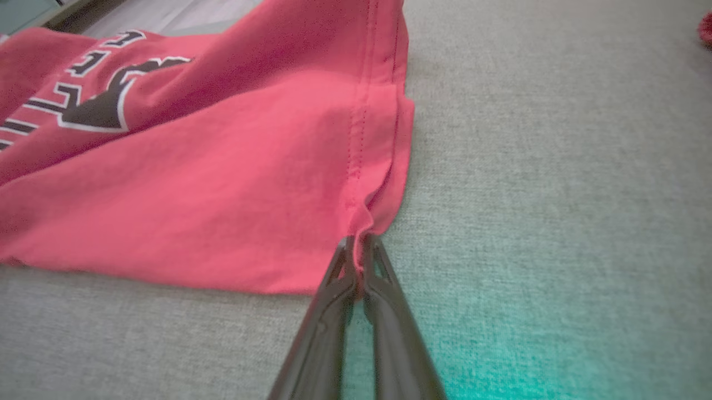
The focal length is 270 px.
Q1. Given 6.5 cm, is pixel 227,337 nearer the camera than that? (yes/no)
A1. No.

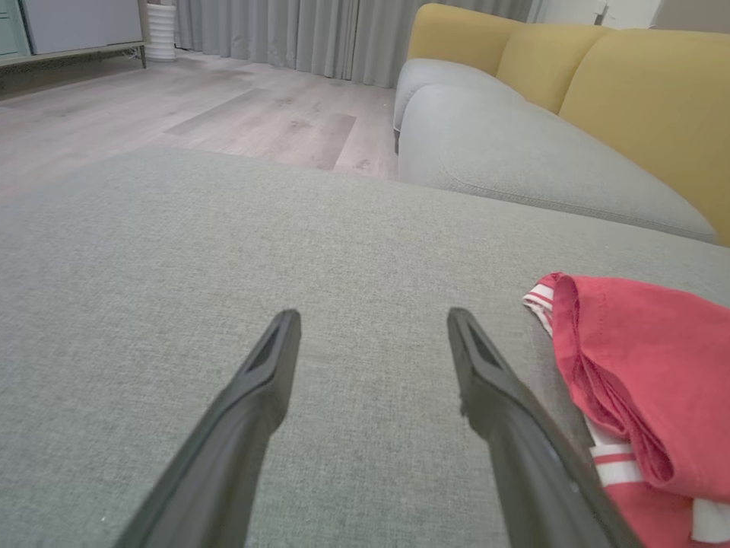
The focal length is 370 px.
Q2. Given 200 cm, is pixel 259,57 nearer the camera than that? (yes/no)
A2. No.

